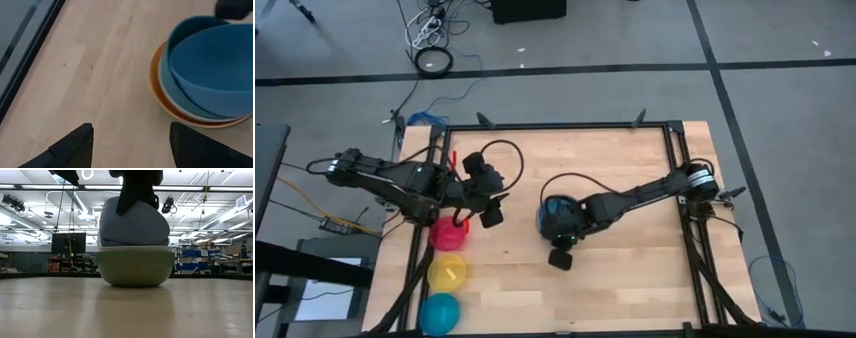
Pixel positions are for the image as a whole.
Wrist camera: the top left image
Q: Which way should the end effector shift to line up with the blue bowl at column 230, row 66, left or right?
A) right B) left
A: A) right
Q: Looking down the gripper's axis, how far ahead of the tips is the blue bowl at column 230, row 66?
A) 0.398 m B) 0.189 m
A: B) 0.189 m
